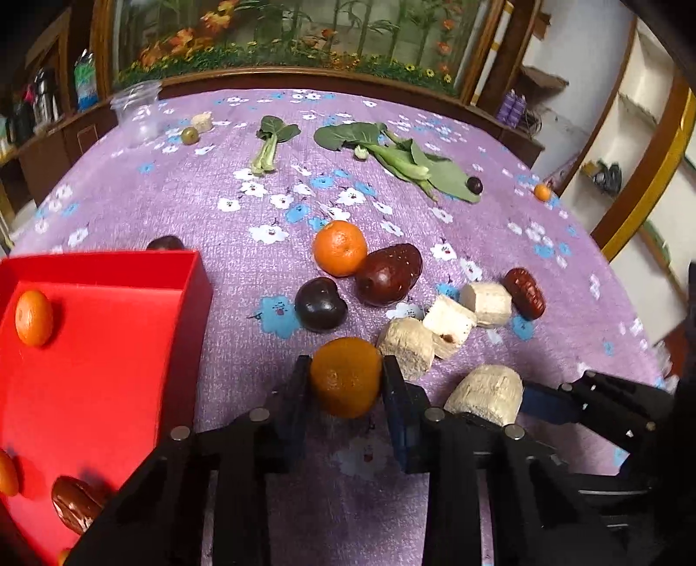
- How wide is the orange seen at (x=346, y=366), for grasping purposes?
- 0.028 metres
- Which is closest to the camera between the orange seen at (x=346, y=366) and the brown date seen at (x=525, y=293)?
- the orange
